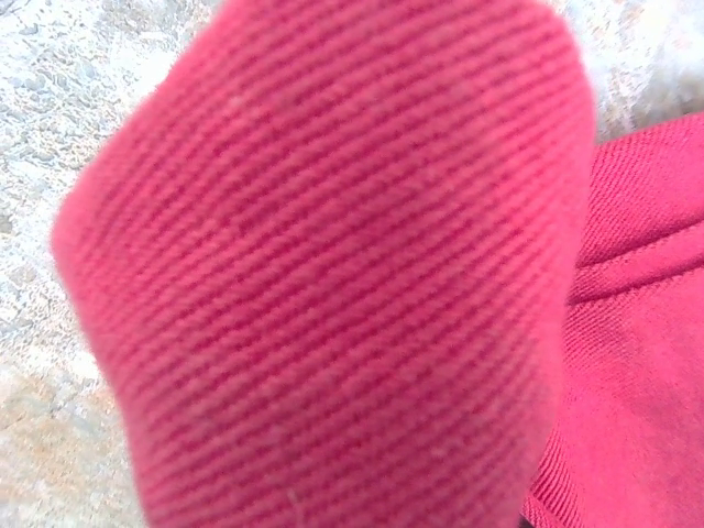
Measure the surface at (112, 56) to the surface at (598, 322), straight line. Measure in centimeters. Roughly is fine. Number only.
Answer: 14
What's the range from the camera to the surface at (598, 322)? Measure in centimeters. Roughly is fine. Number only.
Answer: 12
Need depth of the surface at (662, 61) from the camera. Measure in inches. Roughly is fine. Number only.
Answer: 4
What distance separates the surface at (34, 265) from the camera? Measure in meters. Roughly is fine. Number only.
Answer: 0.10
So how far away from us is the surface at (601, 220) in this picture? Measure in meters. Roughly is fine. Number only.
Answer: 0.11
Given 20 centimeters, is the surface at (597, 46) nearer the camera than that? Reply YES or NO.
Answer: YES
